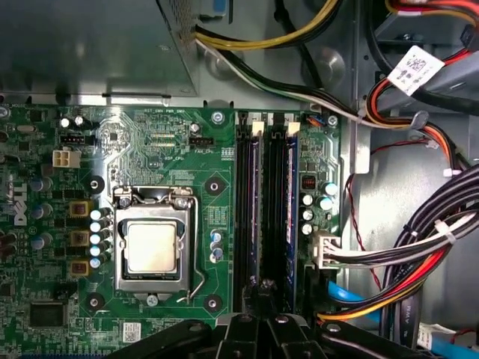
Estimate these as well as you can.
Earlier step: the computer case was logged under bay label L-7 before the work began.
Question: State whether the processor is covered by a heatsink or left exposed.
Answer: The processor is exposed, with no heatsink on top of it.

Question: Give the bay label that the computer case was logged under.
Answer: The computer case was logged under bay label L-7.

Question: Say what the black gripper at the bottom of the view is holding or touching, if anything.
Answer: I can't see it clearly holding anything, though its tip is right by the lower ends of the memory slots.

Question: Give your best guess for how wide the processor seen at (151, 247) is. No need to be exact.
Answer: ~31 mm.

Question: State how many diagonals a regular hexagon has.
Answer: A regular hexagon has nine diagonals.

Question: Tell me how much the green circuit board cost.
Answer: I can't tell what the board cost from a photo.

